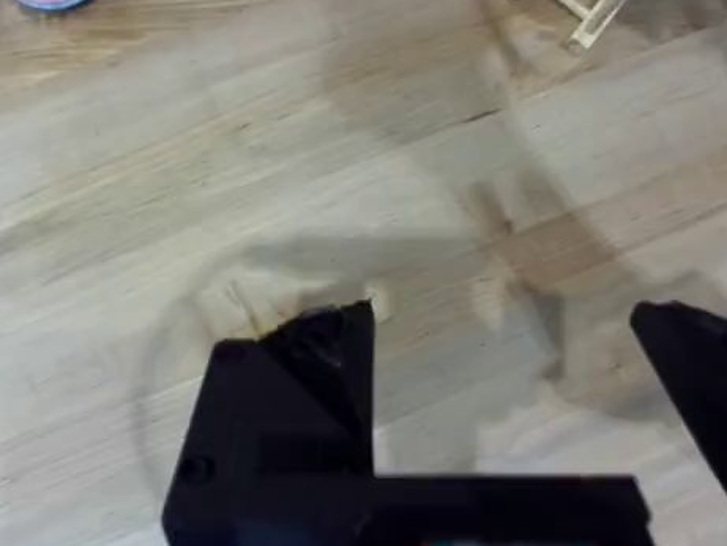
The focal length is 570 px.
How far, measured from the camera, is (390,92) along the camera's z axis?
1.395 ft

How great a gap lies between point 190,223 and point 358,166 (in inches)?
5.04

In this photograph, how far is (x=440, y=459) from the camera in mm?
410

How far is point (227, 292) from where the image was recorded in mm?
411

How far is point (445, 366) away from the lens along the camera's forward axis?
16.32 inches

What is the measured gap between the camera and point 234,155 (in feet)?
1.370

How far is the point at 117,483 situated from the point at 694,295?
0.438 m

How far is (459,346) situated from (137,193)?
0.256m

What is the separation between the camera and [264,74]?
16.62 inches

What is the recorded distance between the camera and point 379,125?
0.423 meters

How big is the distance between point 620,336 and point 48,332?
0.410 metres

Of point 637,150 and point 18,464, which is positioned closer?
point 18,464

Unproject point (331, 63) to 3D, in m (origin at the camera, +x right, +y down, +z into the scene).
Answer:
(-0.023, -0.154, 0.425)

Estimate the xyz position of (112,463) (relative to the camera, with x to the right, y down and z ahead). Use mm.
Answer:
(-173, 132, 401)

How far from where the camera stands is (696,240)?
0.428m

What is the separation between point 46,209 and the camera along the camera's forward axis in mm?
409

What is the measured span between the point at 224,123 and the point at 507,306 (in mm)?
245

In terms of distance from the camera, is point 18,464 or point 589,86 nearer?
point 18,464

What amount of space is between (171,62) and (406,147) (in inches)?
7.14

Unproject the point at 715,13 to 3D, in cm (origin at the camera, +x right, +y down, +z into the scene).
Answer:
(27.2, -20.1, 44.0)
